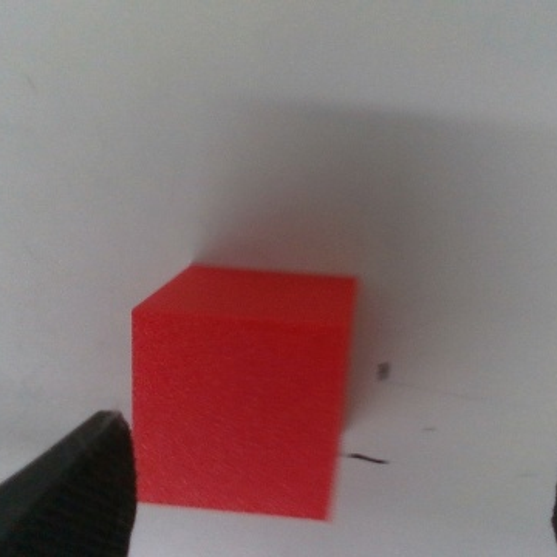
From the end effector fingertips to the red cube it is 4 cm.
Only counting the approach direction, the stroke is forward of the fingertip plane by 8 cm.
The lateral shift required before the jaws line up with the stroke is 1 cm right.
